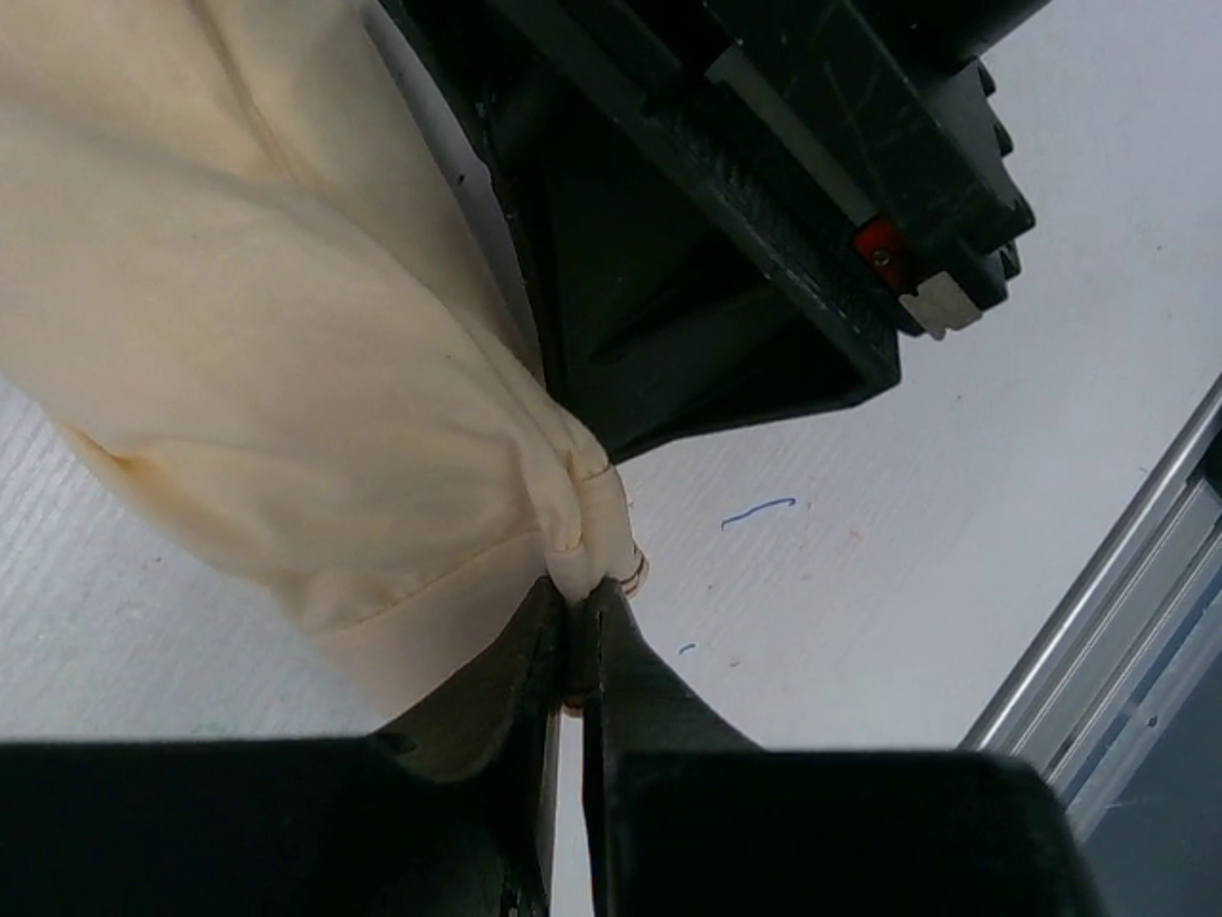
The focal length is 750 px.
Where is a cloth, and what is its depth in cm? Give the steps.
Position in the image: (252, 306)
Endpoints: (65, 436), (460, 215)
Size in the image = sqrt((460 - 65)**2 + (436 - 215)**2) = 453 px
Real size ~ 8.6 cm
Distance from the camera = focal length * real size / size in the image = 750 * 8.6 / 453 = 14.2 cm
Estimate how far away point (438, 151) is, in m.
0.16
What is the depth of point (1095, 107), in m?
0.22
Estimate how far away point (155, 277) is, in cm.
13.2
